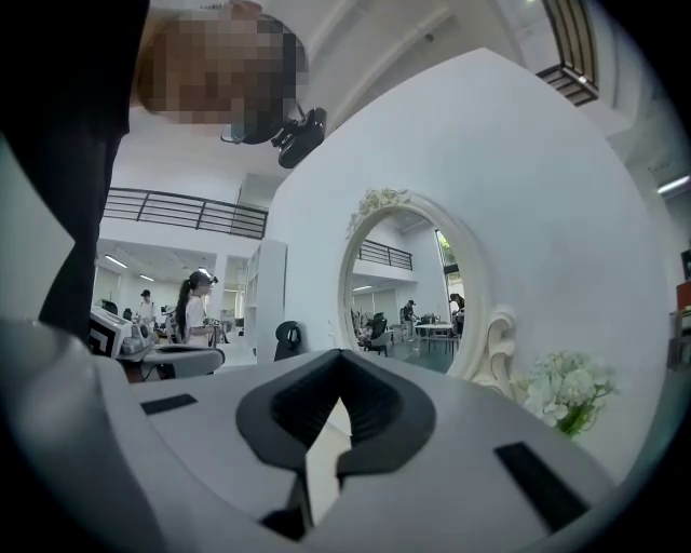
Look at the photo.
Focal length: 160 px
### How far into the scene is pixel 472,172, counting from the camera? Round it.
Approximately 31 centimeters.

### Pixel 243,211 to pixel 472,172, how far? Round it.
Approximately 444 centimeters.

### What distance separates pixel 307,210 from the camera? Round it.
Approximately 124 centimeters.

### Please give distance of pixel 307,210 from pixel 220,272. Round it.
Approximately 286 centimeters.

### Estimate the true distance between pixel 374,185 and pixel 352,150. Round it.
Approximately 38 centimeters.

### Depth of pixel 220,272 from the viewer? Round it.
Approximately 291 centimeters.

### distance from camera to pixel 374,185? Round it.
Approximately 62 centimeters.

